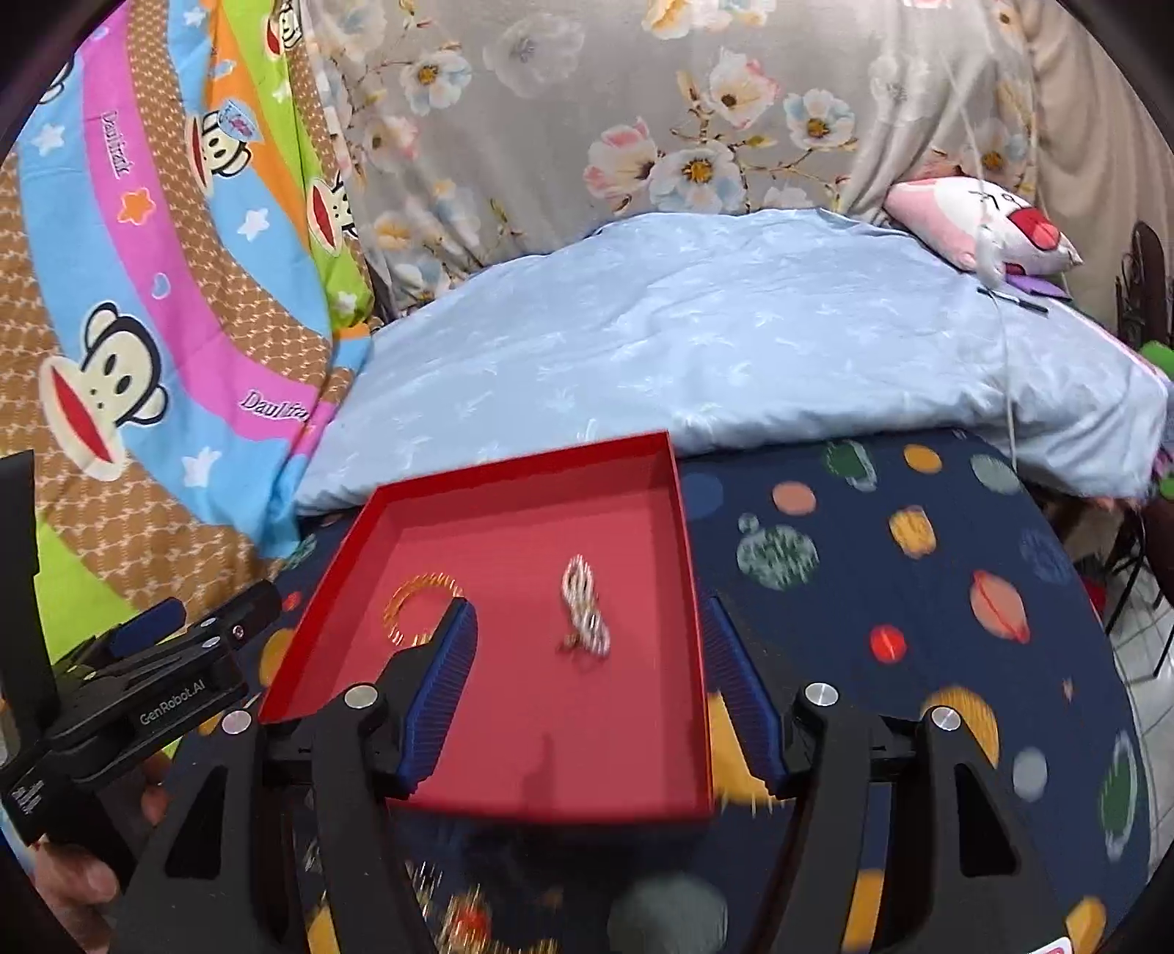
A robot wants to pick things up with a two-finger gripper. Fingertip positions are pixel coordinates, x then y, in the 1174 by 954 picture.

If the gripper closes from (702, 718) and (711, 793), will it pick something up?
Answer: No

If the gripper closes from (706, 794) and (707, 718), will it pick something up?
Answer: No

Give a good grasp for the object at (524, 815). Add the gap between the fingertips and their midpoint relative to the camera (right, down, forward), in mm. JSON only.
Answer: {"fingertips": [[579, 793], [607, 862]], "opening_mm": 34, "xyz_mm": [1, 133, 146]}

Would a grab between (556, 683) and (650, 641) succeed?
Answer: No

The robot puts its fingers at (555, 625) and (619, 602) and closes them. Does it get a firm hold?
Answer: Yes

